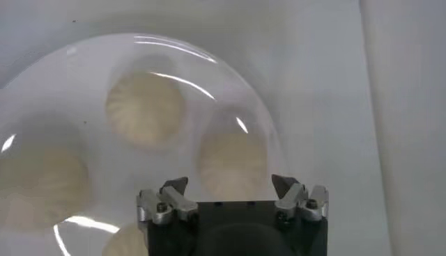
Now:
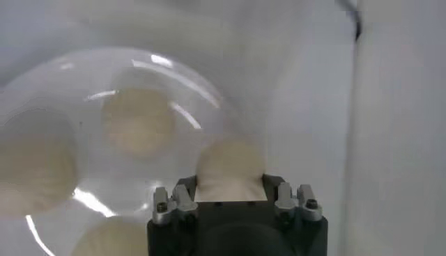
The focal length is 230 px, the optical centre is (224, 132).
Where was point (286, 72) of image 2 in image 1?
[292, 34]
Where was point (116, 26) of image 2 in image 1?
[106, 15]
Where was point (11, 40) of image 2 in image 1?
out of view
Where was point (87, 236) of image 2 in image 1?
[113, 242]
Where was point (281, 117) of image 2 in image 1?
[297, 82]
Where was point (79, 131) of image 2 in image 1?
[86, 130]
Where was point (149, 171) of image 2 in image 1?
[168, 161]
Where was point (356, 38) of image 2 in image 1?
out of view
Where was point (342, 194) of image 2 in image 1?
[379, 153]
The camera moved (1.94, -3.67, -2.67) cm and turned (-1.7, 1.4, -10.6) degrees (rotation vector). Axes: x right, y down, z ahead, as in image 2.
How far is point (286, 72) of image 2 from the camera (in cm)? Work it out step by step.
Match in image 1: (292, 34)
Lens distortion: small
With the camera's turn undone = (292, 34) rotated by (1.7, -1.4, 10.6) degrees = (304, 40)
Shift in y = 40 - 72 = -32 px
Pixels from centre = 40 - 132 = -92 px
Depth = (focal length · move down - pixels from centre · move ahead) / shift = (230 · (-3.67) - (-92) · (-2.67)) / (-32) = (-844.1 - 245.64) / (-32) = -1089.74 / (-32) = 34.1 cm
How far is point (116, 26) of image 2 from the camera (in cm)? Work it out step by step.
Match in image 1: (106, 15)
Lens distortion: small
With the camera's turn undone = (106, 15) rotated by (1.7, -1.4, 10.6) degrees = (122, -16)
Shift in y = -16 - 26 = -42 px
Pixels from centre = -16 - 132 = -148 px
Depth = (focal length · move down - pixels from centre · move ahead) / shift = (230 · (-3.67) - (-148) · (-2.67)) / (-42) = (-844.1 - 395.16) / (-42) = -1239.26 / (-42) = 29.5 cm
